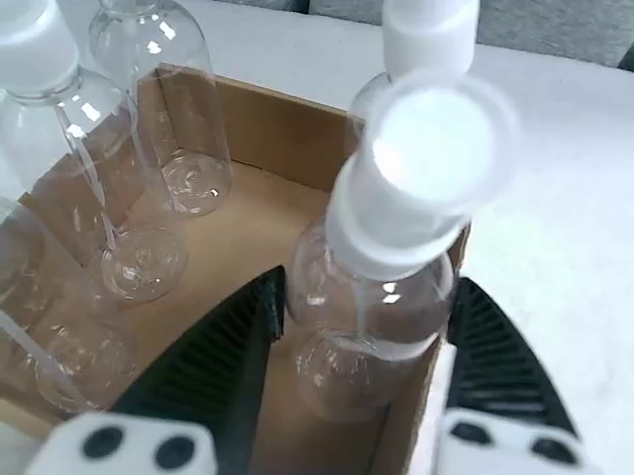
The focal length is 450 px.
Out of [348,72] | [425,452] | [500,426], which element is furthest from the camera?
[348,72]

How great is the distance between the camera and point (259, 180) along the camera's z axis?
9.15 inches

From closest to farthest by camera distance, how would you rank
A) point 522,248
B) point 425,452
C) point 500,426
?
point 500,426 → point 425,452 → point 522,248

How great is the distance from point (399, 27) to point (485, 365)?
0.079m

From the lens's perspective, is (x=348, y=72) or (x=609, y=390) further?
(x=348, y=72)

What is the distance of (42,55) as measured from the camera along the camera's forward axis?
11.4 cm

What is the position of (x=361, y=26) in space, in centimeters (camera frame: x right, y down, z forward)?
(2.6, -15.2, 32.2)

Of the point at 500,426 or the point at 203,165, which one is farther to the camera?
the point at 203,165

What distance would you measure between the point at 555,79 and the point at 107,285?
29.7 cm

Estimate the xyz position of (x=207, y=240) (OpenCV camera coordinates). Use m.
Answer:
(-0.056, 0.001, 0.212)

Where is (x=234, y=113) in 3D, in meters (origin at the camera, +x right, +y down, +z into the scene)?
(-0.042, -0.057, 0.205)

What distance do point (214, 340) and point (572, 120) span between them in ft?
0.878

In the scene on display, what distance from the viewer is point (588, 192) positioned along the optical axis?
0.244 meters

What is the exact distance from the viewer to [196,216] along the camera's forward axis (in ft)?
0.718

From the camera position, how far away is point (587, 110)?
0.928 feet

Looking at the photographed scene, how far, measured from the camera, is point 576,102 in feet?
0.941

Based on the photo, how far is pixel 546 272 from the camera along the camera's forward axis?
213 millimetres

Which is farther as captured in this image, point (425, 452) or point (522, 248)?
point (522, 248)

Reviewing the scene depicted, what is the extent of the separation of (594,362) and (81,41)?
0.357 meters

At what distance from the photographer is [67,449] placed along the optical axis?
2.75 inches

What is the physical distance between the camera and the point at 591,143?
10.48 inches

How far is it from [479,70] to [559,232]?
13.4cm

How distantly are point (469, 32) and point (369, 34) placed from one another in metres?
0.233
